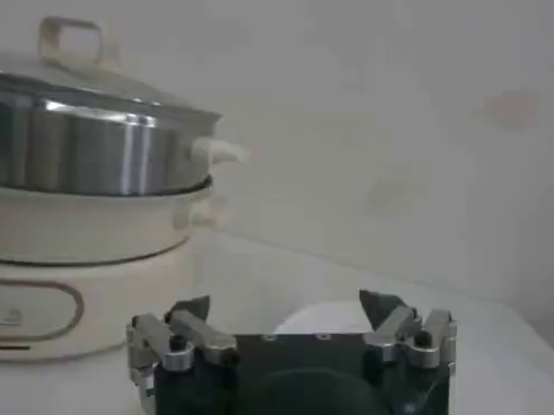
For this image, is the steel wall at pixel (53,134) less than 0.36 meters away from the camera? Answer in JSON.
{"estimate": true}
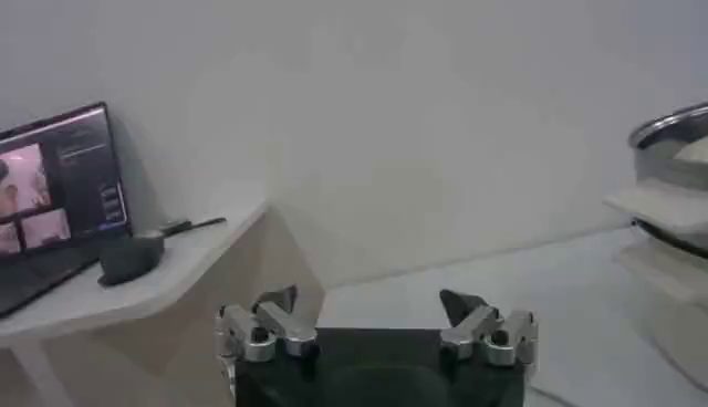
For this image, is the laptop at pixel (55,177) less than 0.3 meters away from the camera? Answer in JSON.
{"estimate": false}
